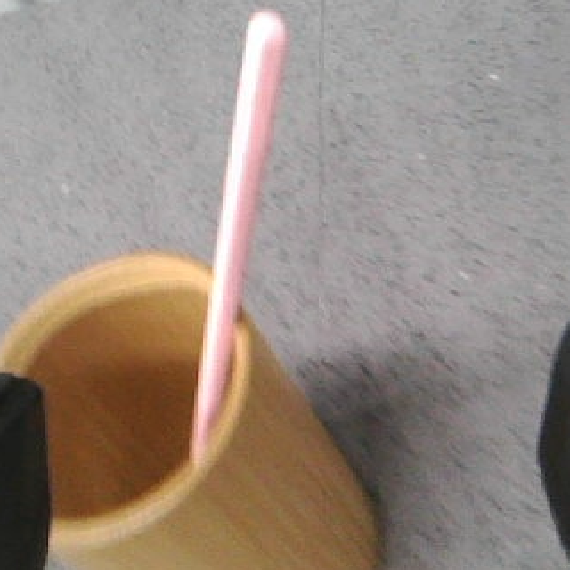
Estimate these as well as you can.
The lateral offset of the bamboo cylinder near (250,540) from the gripper fingertips is 1 centimeter left.
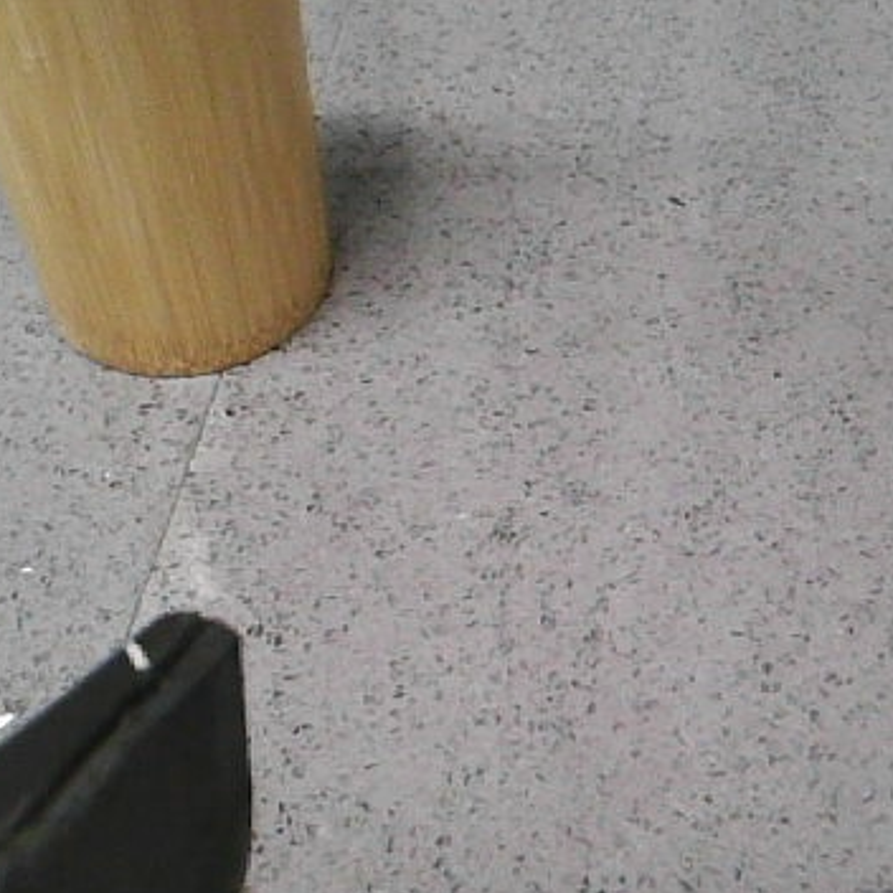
The lateral offset of the bamboo cylinder from the gripper fingertips is 10 centimeters left.
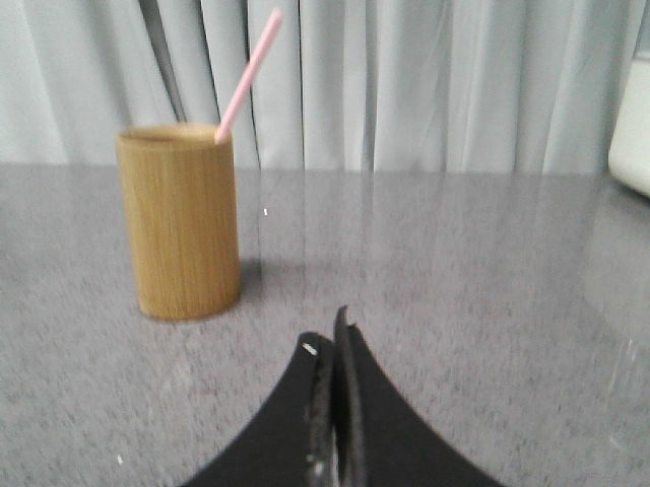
The lateral offset of the bamboo cylinder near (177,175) from the gripper fingertips is 10 centimeters left.
